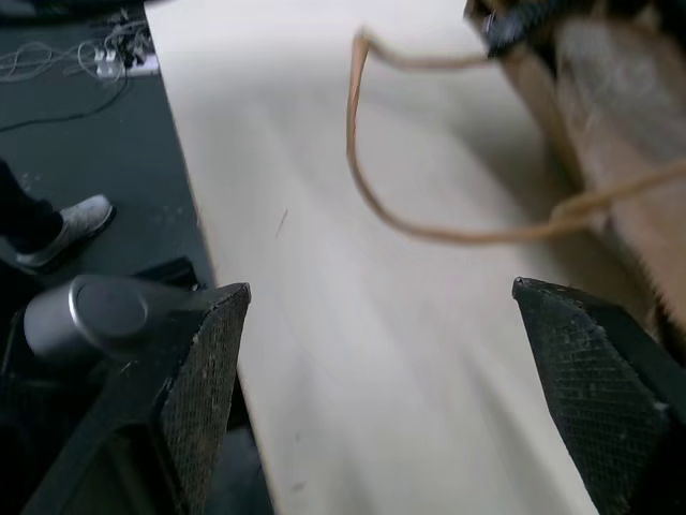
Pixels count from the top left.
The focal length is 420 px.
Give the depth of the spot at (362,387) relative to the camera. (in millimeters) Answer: 175 millimeters
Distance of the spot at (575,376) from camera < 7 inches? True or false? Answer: True
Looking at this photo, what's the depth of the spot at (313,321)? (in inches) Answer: 7.5 inches
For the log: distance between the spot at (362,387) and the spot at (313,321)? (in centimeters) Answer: 3.7 centimeters
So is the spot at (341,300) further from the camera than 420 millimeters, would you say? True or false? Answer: False
